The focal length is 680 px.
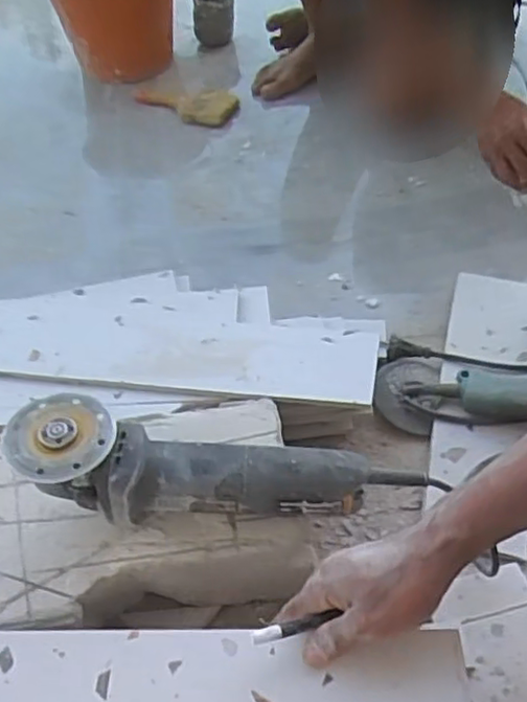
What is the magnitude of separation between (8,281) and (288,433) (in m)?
0.486

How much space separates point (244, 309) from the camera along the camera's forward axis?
0.794 m

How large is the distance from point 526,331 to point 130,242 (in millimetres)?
562

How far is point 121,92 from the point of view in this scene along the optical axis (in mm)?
1303

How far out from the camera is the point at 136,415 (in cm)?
67.6

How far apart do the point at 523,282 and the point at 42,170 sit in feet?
2.553

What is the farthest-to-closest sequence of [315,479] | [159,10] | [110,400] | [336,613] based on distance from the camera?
[159,10] → [110,400] → [315,479] → [336,613]

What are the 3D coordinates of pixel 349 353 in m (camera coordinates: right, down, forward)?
(0.091, 0.002, 0.721)

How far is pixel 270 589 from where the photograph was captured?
0.599 meters

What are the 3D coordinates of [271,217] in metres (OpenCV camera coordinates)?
(0.012, -0.202, 1.037)

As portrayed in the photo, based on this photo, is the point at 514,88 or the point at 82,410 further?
the point at 514,88

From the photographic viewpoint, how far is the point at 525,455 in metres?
0.440

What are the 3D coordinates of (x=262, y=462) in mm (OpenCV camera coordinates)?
(0, 89, 536)

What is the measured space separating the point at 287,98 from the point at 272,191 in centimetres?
27.3

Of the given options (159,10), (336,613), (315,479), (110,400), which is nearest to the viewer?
(336,613)

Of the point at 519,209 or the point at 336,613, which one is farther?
the point at 519,209

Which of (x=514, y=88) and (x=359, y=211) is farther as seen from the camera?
(x=514, y=88)

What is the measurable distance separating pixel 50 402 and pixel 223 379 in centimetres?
20.1

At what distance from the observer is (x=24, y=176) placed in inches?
44.23

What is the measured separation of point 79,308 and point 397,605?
0.541 meters

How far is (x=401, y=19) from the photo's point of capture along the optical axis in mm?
1297

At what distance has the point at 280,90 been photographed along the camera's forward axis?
1.264 m

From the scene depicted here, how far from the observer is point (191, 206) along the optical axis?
1064 mm
